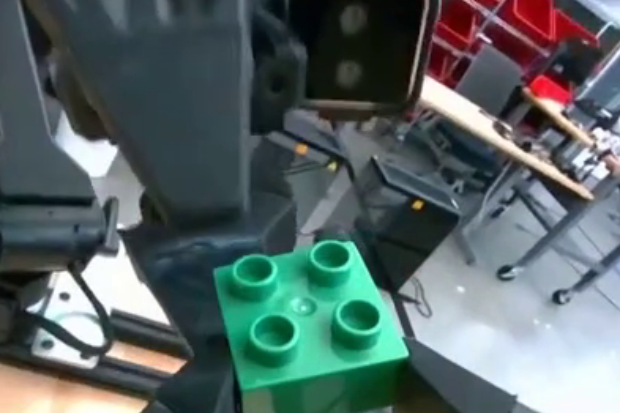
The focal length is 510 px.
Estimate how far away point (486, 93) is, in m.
3.25
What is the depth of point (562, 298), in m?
3.40
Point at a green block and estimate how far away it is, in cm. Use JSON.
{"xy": [306, 339], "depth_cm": 9.2}
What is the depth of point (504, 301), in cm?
305.3
